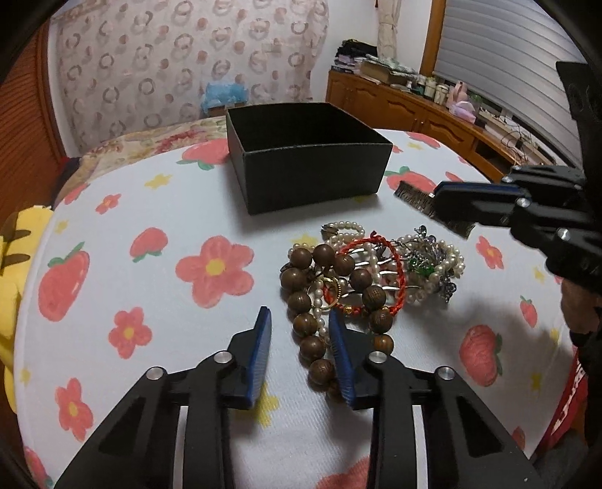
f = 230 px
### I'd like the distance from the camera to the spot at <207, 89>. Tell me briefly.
About 142.7 cm from the camera.

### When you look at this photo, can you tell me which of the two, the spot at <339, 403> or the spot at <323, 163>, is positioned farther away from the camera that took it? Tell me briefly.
The spot at <323, 163>, it's more distant.

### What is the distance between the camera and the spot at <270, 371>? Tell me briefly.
Estimated at 11.1 cm.

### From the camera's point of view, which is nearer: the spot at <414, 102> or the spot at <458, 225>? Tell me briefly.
The spot at <458, 225>, by the look of it.

